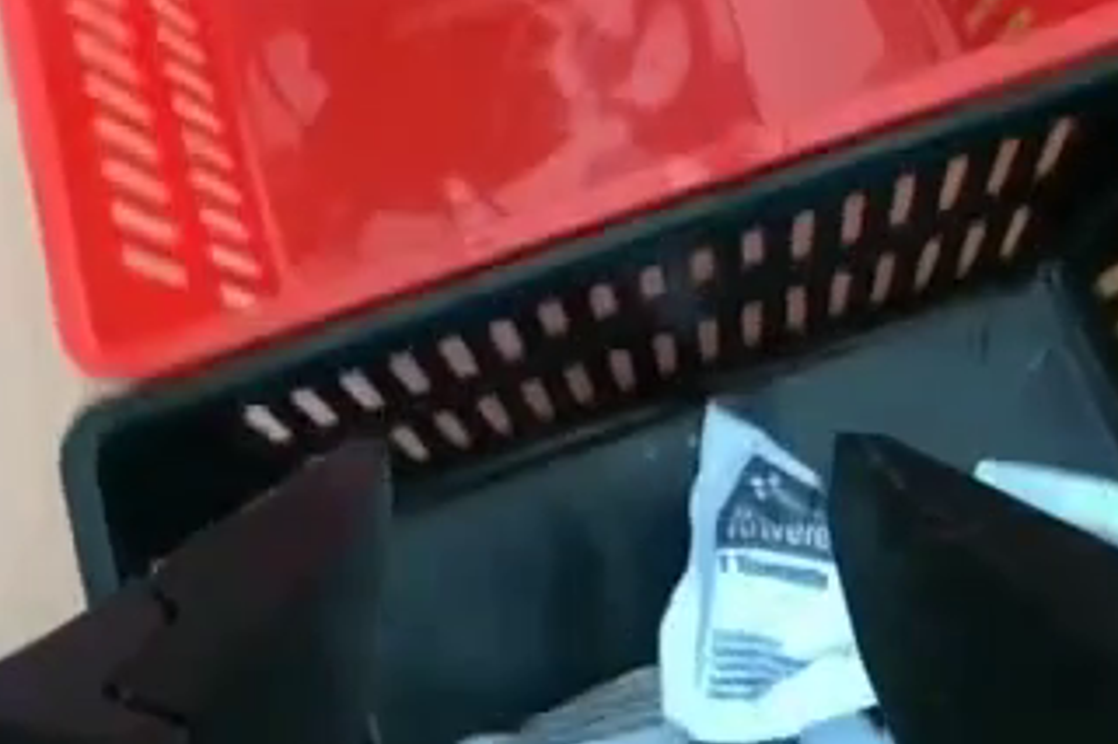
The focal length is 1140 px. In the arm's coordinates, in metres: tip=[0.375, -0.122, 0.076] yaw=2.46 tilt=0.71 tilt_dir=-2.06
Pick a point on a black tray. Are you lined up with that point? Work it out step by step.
Black tray: at (529, 406)
Spot straight below the gripper: (637, 557)
Offset right in the picture ≈ -0.015 m
Offset up in the picture ≈ 0.021 m
Picture right, in the arm's axes = (cos(yaw), sin(yaw)) = (cos(2.46), sin(2.46)) = (-0.777, 0.630)
Picture up, in the arm's axes = (-sin(yaw), cos(yaw)) = (-0.630, -0.777)
Move = offset right · picture right + offset up · picture up = -0.015 · (-0.777, 0.630) + 0.021 · (-0.630, -0.777) = (-0.002, -0.026) m
Goal = tip + move = (0.375, -0.122) + (-0.002, -0.026) = (0.373, -0.148) m
Length of the move = √((-0.002)² + (-0.026)²) = 0.026 m
Lined up (within 0.02 m)? 0.026 ≥ 0.02, so no
